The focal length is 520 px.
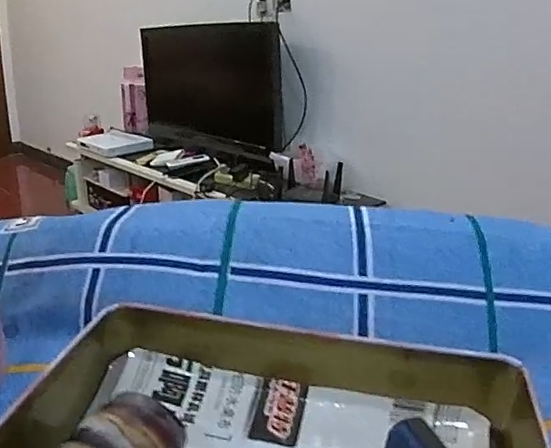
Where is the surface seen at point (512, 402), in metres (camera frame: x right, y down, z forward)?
(0.112, 0.076, 0.207)

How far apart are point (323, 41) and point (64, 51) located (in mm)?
2094

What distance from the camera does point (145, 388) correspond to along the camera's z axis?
238 millimetres

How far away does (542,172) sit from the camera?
1.241 meters

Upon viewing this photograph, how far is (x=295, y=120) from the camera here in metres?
1.803

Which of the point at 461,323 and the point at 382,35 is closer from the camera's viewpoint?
the point at 461,323

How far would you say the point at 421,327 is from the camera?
0.892 ft

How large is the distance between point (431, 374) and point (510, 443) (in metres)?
0.051

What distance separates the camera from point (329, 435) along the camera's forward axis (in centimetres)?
22.3

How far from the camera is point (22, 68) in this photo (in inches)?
142.73

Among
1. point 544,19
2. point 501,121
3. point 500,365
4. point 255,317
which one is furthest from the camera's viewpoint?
point 501,121

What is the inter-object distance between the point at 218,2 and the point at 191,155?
2.125 feet

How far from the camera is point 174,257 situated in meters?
0.297

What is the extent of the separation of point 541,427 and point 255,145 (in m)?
1.672

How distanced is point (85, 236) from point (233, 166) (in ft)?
4.743

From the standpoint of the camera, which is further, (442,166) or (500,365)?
(442,166)

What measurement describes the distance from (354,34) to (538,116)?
63.3 cm

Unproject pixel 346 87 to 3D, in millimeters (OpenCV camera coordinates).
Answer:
(242, -445, 1631)

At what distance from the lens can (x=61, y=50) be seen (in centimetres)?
303.4

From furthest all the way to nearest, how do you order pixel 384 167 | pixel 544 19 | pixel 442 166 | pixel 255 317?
pixel 384 167 > pixel 442 166 > pixel 544 19 > pixel 255 317

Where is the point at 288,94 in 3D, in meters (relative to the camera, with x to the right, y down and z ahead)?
(0.058, -0.462, 1.790)

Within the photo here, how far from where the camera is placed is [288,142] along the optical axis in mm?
1820

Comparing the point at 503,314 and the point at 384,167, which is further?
the point at 384,167
